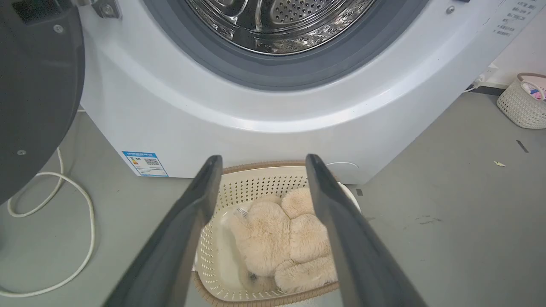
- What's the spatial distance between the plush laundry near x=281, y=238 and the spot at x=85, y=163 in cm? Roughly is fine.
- ~57cm
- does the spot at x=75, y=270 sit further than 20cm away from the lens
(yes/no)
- yes
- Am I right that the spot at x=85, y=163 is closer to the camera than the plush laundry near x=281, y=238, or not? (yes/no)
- no
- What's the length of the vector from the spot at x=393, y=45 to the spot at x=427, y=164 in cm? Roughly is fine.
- ~59cm
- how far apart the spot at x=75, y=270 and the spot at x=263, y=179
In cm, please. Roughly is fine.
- ~44cm
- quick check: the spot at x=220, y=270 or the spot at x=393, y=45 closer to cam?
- the spot at x=393, y=45
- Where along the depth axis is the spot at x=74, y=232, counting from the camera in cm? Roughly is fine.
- ~46cm
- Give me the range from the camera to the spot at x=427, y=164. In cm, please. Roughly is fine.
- ~69cm
